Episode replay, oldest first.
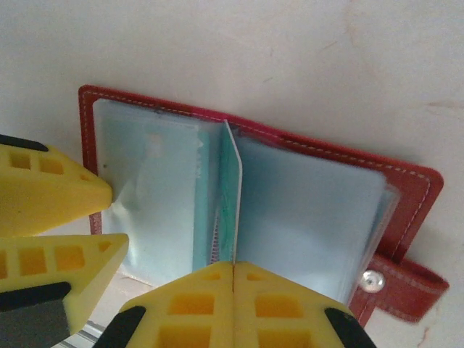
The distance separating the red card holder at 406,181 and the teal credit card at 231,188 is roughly 2.7 inches.
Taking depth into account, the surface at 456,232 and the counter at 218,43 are 4.8 inches apart.
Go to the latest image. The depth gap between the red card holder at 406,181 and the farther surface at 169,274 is 1.7 inches.
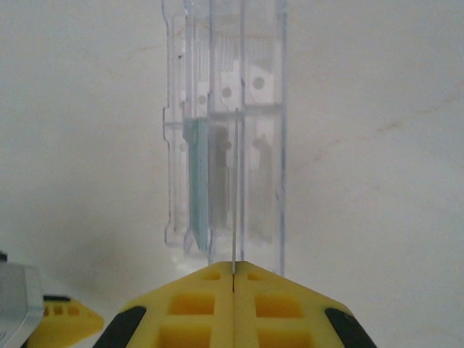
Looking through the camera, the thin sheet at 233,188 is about 9.3 inches away.
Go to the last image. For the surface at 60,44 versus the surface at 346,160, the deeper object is the surface at 60,44.
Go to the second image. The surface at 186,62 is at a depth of 9.8 inches.
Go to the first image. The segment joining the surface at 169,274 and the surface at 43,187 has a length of 2.9 inches.
